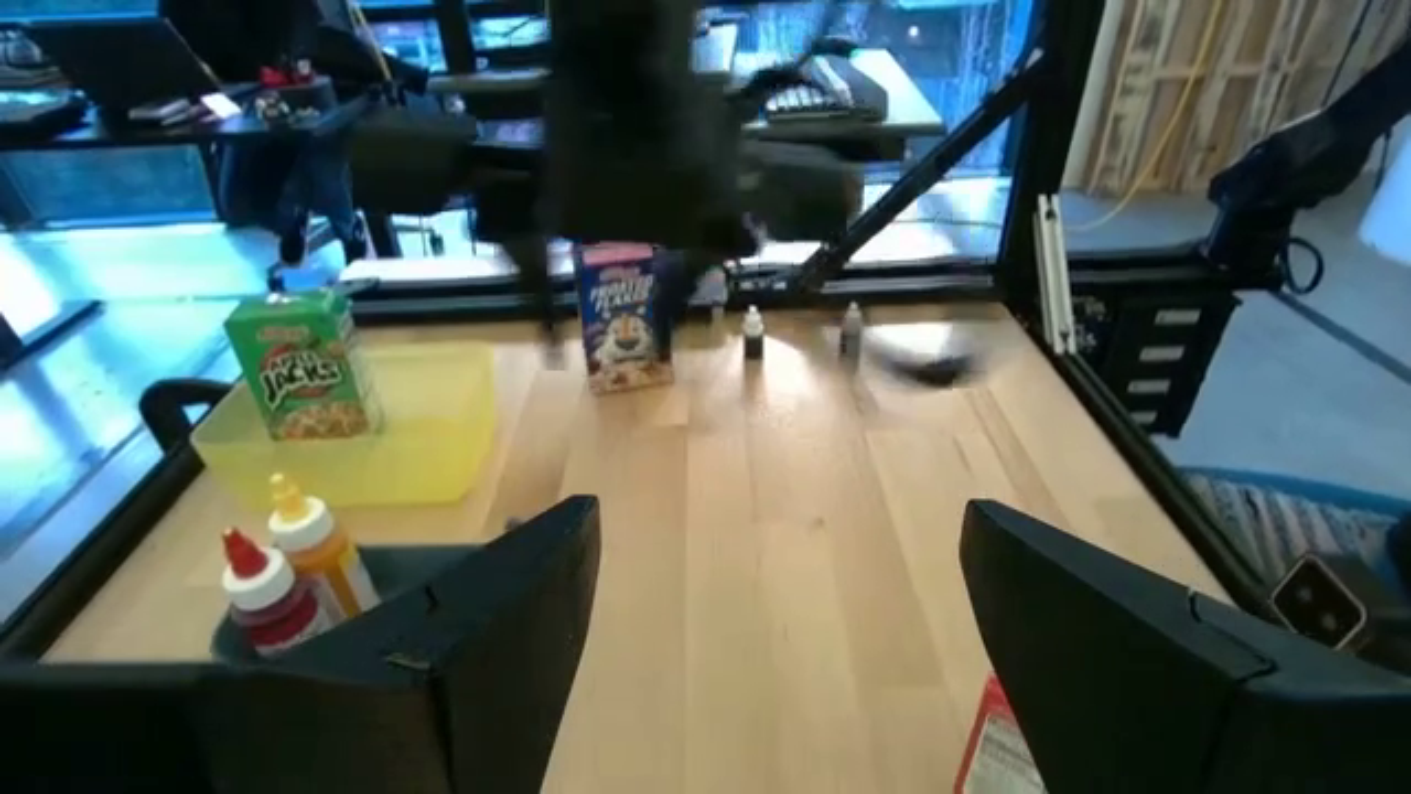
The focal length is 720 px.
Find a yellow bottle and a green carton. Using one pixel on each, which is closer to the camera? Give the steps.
Yellow bottle: at (316, 543), depth ≈ 37.0 cm
Green carton: at (292, 331), depth ≈ 51.2 cm
Comparison: 37.0 < 51.2
Closer to the camera: yellow bottle
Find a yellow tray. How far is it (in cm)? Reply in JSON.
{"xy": [408, 464], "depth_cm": 50.7}
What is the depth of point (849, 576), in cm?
45.0
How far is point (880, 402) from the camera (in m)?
0.60
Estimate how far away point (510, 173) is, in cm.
26.5
